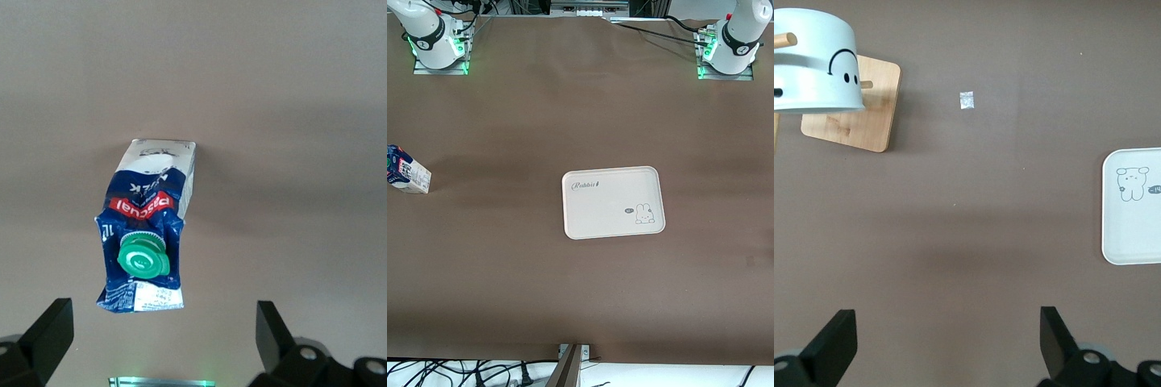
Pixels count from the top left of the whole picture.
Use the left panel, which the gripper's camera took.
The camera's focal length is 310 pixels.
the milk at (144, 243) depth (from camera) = 19.8 cm
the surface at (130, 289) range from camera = 21.9 cm
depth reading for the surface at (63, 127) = 36.3 cm
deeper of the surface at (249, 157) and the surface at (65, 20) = the surface at (249, 157)
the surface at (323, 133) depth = 36.0 cm
